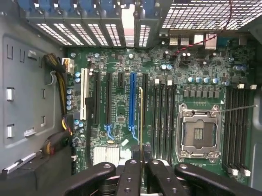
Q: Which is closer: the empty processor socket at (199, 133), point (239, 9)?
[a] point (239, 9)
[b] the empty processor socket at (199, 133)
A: [a] point (239, 9)
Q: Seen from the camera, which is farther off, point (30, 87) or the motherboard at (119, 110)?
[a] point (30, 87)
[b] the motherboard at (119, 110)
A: [b] the motherboard at (119, 110)
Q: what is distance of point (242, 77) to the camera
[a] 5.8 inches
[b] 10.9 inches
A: [b] 10.9 inches
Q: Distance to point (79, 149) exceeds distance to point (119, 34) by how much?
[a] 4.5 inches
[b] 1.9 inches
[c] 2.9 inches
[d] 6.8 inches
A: [c] 2.9 inches
